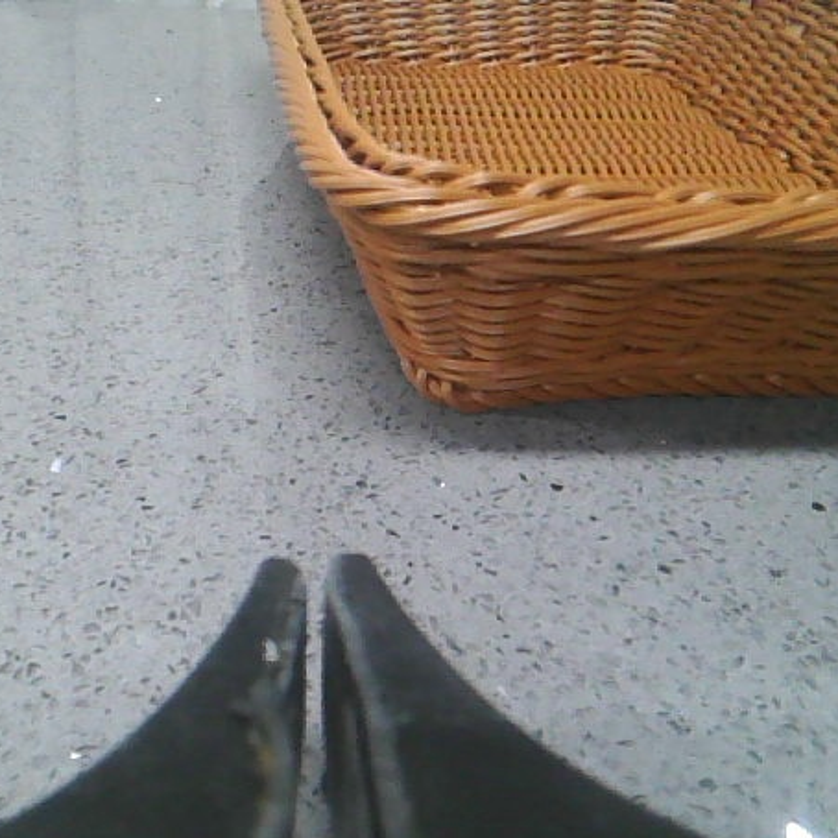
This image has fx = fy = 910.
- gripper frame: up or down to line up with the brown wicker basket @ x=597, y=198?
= up
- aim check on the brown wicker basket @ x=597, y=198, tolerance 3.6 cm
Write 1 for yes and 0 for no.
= 0
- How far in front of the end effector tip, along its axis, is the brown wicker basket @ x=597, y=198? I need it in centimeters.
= 7.9
